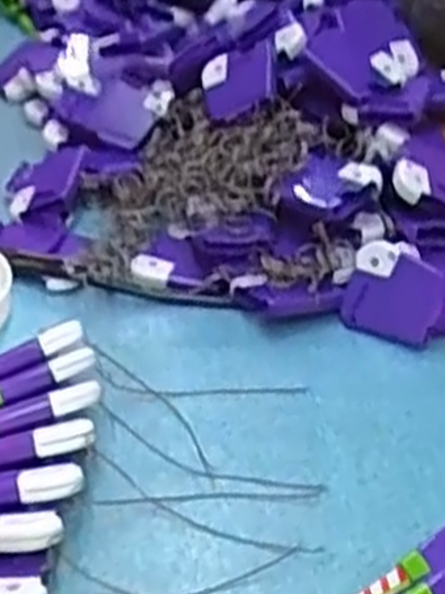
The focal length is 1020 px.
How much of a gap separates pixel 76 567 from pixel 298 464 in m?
0.123

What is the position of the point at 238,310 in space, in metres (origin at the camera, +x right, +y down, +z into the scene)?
(0.010, 0.009, 0.634)

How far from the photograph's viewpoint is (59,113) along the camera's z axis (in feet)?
2.618

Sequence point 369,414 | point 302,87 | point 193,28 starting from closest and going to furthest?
point 369,414 < point 302,87 < point 193,28

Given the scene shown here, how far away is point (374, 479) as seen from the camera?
0.506m

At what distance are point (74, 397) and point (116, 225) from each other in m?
0.216

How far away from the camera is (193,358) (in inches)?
23.38

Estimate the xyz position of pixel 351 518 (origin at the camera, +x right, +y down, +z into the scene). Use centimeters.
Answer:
(6.1, 10.6, 48.4)

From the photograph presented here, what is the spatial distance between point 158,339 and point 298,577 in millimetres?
200

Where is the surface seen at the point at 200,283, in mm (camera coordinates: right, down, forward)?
(-14, -9, 644)

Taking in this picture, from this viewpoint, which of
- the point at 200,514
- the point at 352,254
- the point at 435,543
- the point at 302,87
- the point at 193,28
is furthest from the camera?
the point at 193,28

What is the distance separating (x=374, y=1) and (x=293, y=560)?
44.6 centimetres

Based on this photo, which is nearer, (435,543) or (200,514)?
(435,543)

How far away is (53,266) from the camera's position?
2.156 ft

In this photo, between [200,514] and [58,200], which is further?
[58,200]

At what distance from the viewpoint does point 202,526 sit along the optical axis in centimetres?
48.0

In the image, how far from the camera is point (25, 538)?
43.5cm

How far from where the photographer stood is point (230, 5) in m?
0.810

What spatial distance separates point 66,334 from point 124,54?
0.328 m

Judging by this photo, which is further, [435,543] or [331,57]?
[331,57]

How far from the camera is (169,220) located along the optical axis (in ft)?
2.272

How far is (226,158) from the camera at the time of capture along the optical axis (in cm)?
66.6

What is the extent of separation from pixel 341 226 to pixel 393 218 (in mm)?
37
